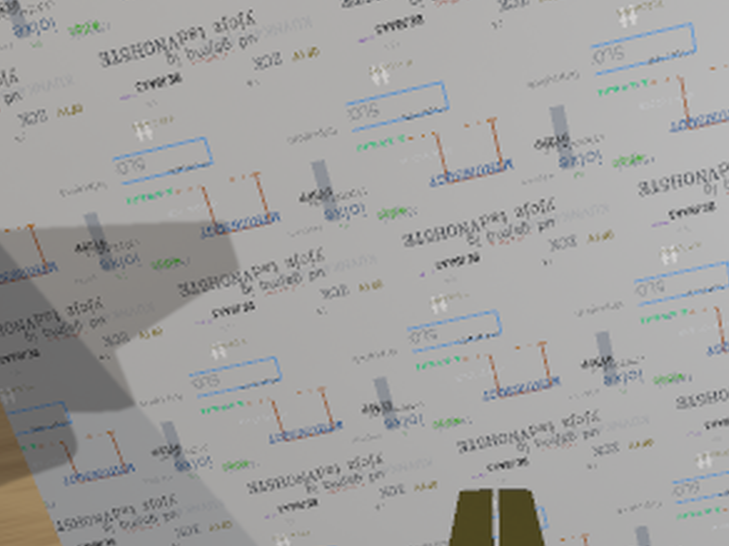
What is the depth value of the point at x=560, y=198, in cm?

approximately 22cm

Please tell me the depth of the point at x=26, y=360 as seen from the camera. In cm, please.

approximately 25cm

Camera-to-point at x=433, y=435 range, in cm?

approximately 24cm

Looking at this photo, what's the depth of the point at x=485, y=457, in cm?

approximately 24cm

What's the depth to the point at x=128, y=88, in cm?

approximately 22cm

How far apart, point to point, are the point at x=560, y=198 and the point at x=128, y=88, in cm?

approximately 10cm

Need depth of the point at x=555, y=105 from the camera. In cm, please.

approximately 21cm

